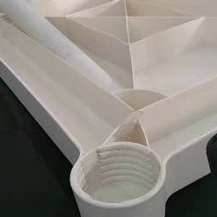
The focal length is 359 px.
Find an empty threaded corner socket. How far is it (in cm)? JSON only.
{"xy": [119, 188], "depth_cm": 21.1}
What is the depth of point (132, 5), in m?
0.510
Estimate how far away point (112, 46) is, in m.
0.378
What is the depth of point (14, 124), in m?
0.341
